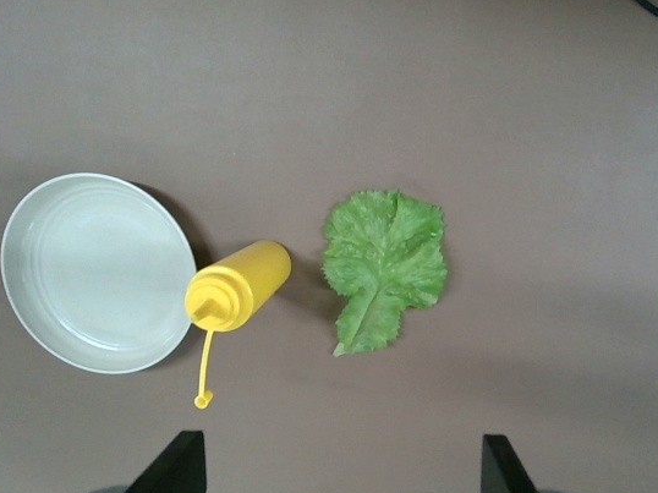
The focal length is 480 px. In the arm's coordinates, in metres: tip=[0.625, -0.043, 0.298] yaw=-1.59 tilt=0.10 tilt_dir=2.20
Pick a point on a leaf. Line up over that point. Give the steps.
Leaf: pixel (384, 263)
Going straight down, the gripper lands at: (388, 283)
Offset right in the image ≈ -0.003 m
Offset up in the image ≈ 0.019 m
Image right, in the arm's axes = (cos(yaw), sin(yaw)) = (cos(-1.59), sin(-1.59)) = (-0.019, -1.000)
Image up, in the arm's axes = (-sin(yaw), cos(yaw)) = (1.000, -0.019)
Move = offset right * image right + offset up * image up = -0.003 * (-0.019, -1.000) + 0.019 * (1.000, -0.019) = (0.019, 0.003) m
New position = tip + move = (0.625, -0.043) + (0.019, 0.003) = (0.644, -0.040) m
Distance to move = sqrt(0.019^2 + 0.003^2) = 0.019 m
Lined up before the move (within 0.02 m)? 0.019 < 0.02, so yes
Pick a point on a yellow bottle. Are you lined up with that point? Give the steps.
Yellow bottle: pixel (226, 291)
Going straight down, the gripper lands at: (388, 283)
Offset right in the image ≈ -0.102 m
Offset up in the image ≈ 0.020 m
Image right, in the arm's axes = (cos(yaw), sin(yaw)) = (cos(-1.59), sin(-1.59)) = (-0.019, -1.000)
Image up, in the arm's axes = (-sin(yaw), cos(yaw)) = (1.000, -0.019)
Move = offset right * image right + offset up * image up = -0.102 * (-0.019, -1.000) + 0.020 * (1.000, -0.019) = (0.022, 0.102) m
New position = tip + move = (0.625, -0.043) + (0.022, 0.102) = (0.647, 0.059) m
Distance to move = sqrt(0.022^2 + 0.102^2) = 0.104 m
Lined up (within 0.02 m)? 0.104 >= 0.02, so no
